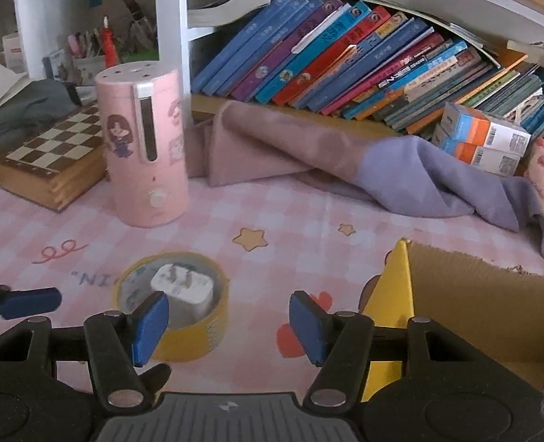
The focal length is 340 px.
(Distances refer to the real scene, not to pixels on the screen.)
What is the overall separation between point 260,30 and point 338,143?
0.23 meters

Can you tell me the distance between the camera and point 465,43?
0.40 m

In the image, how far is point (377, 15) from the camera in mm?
425

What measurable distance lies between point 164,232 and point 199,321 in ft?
0.48

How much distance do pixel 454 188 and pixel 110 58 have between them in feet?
1.87

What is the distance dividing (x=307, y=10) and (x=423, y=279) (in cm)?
42.3

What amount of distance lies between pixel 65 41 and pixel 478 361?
928mm

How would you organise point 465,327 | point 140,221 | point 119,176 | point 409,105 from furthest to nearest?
point 409,105
point 140,221
point 119,176
point 465,327

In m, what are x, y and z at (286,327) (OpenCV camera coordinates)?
(0.014, 0.090, 0.282)

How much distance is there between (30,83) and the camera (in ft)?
1.50

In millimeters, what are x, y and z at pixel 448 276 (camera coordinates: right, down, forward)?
(118, 36, 206)

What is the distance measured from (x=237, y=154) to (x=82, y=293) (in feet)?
0.81

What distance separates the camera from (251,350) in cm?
26.2

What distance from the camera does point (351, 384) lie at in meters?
0.06

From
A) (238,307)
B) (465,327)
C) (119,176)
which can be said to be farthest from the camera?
(119,176)

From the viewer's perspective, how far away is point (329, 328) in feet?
0.32

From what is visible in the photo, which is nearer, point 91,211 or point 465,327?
point 465,327

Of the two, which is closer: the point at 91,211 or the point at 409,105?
the point at 91,211

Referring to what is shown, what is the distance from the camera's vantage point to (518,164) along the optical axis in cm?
44.6

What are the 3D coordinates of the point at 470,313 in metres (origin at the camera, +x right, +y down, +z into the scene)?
(0.151, 0.068, 0.222)

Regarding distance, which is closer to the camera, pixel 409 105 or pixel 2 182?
pixel 2 182

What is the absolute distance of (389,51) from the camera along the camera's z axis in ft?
1.49

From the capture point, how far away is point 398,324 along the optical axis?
6.51 inches
